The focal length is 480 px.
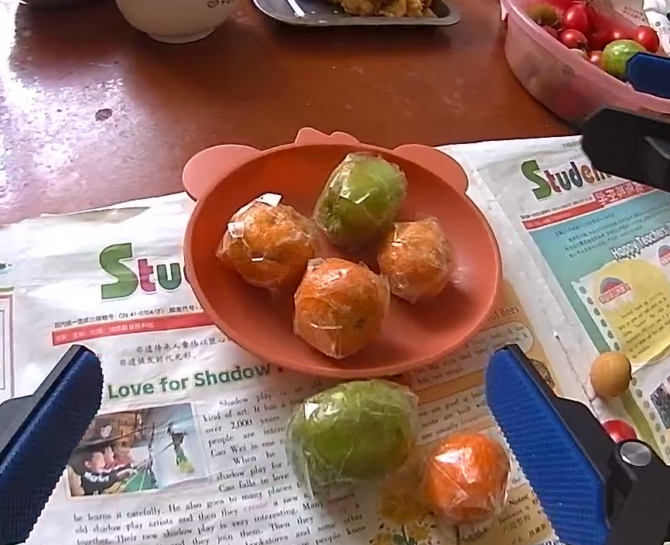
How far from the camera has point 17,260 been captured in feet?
0.681

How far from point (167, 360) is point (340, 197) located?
11.2 centimetres

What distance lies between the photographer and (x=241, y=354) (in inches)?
8.39

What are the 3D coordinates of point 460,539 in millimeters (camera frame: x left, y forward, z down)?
(-58, 185, 120)

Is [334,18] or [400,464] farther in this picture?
[334,18]

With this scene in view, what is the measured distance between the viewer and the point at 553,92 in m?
0.354

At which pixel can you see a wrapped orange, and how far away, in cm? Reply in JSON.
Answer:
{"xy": [468, 478], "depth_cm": 16.6}

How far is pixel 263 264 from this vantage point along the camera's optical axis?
208mm

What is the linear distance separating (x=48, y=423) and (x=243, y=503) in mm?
119

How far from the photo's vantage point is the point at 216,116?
29.8cm

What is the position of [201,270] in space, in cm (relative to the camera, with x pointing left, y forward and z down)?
(5.9, 20.6, 0.0)

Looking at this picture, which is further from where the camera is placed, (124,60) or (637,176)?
(124,60)

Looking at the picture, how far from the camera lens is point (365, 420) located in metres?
0.170

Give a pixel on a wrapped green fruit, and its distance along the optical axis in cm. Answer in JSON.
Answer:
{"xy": [352, 441], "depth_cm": 16.6}

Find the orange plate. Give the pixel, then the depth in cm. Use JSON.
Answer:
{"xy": [478, 302], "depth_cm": 23.0}

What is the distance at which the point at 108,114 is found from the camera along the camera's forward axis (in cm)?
28.3

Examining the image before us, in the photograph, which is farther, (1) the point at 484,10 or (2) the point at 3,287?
(1) the point at 484,10

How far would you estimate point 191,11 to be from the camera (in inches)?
11.65

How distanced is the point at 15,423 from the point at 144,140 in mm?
238

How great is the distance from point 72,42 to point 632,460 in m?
0.432
